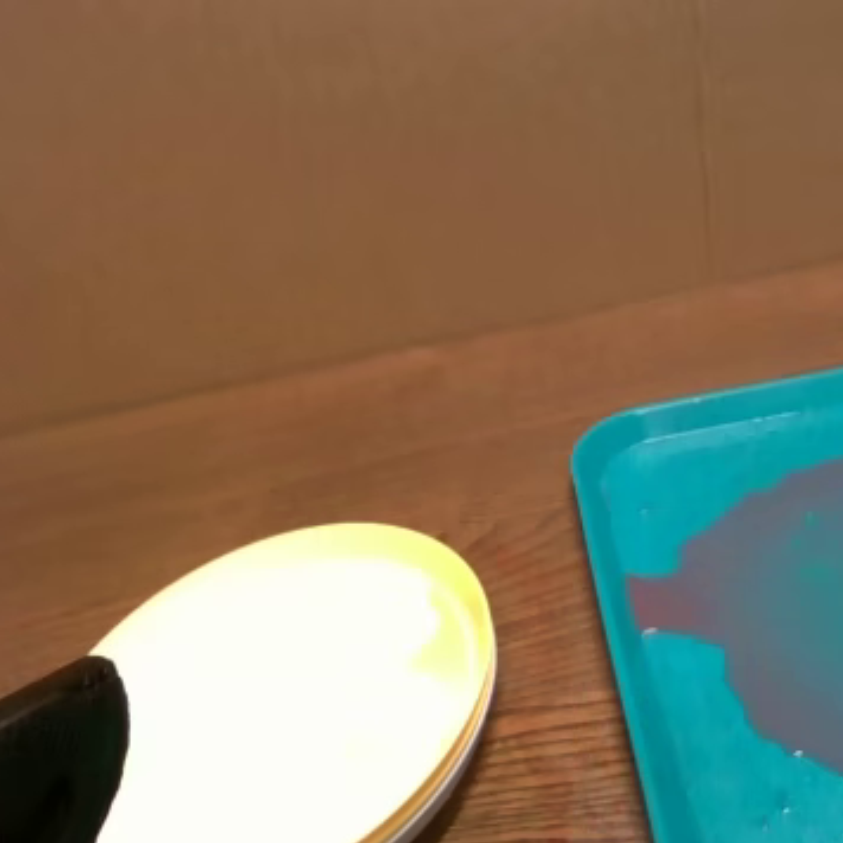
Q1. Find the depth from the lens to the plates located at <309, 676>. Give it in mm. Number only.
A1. 324

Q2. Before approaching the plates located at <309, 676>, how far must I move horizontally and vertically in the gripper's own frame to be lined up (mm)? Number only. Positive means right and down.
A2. -81, 164

